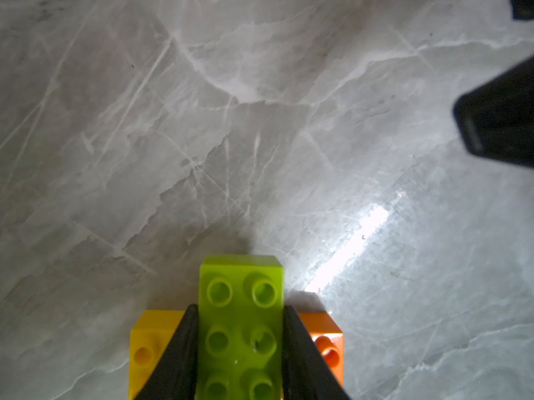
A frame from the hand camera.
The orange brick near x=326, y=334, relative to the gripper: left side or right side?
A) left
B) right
B) right
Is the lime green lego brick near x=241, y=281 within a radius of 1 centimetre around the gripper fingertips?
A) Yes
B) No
B) No
